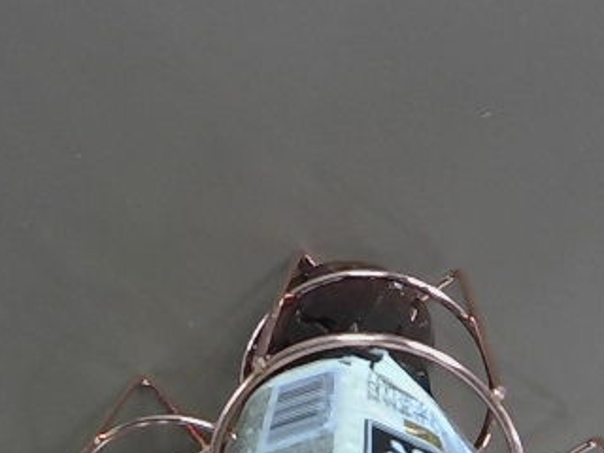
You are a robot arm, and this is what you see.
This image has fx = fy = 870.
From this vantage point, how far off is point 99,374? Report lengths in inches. 14.0
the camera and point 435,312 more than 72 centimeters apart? no
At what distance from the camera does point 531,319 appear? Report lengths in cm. 34.2
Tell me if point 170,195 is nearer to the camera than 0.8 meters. yes
